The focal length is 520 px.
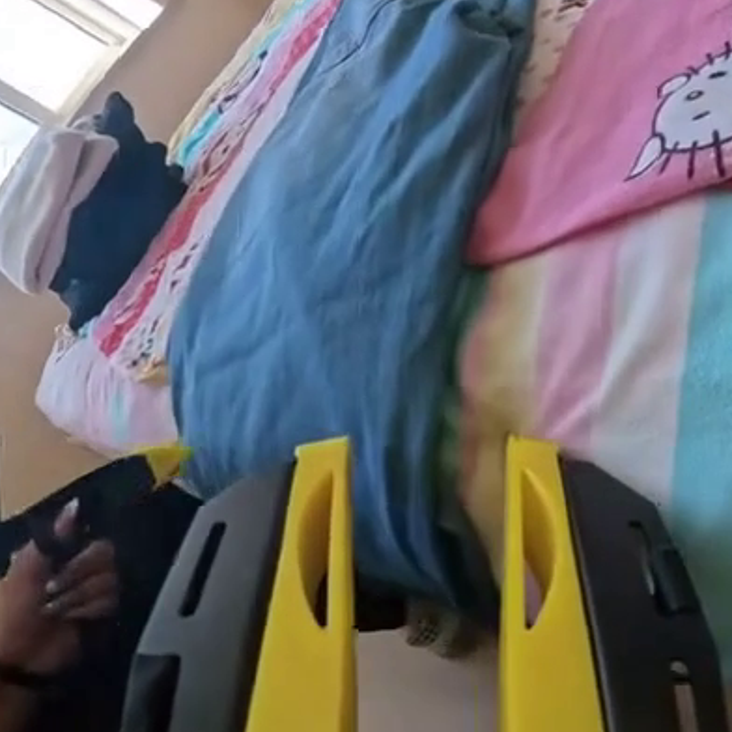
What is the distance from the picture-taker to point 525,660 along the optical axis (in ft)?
0.21

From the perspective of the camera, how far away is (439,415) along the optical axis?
18.1 cm

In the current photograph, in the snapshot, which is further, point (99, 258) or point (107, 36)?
point (107, 36)

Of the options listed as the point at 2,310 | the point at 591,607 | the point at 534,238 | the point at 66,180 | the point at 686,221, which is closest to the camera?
the point at 591,607

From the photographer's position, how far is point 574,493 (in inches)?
3.68

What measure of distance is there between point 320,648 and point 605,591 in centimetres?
4.6

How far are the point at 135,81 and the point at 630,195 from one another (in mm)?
1803

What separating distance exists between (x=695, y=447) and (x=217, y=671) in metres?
0.12

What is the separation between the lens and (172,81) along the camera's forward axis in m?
1.57

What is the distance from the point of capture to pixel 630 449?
12.7 centimetres

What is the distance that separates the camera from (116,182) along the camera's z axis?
701mm

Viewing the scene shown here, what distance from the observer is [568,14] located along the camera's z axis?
0.891 feet

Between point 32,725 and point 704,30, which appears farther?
point 32,725

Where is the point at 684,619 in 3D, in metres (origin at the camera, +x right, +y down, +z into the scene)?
(0.050, 0.038, 0.066)

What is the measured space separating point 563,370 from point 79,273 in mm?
771

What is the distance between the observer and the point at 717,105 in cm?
13.1

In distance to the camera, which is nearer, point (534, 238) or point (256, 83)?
point (534, 238)

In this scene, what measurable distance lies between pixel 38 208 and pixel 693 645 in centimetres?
79.7

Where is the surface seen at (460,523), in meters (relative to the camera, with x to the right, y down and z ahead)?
(0.032, 0.053, 0.171)

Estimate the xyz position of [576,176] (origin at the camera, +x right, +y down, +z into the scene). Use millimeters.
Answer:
(73, -70, 176)

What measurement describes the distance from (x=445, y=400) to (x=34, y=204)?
70.4 cm

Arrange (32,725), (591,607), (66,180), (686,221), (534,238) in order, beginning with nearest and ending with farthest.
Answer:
(591,607) < (686,221) < (534,238) < (32,725) < (66,180)

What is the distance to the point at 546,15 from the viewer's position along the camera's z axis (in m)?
0.29
